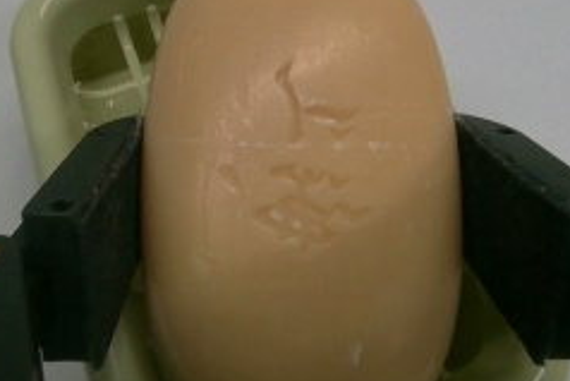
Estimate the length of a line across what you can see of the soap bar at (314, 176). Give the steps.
Real span ~ 4.8 cm
Opposite edges: (144, 176), (456, 176)
Span in the image = 456 - 144 = 312 px
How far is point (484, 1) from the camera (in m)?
0.161
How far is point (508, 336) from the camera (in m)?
0.084
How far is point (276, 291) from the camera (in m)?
0.070
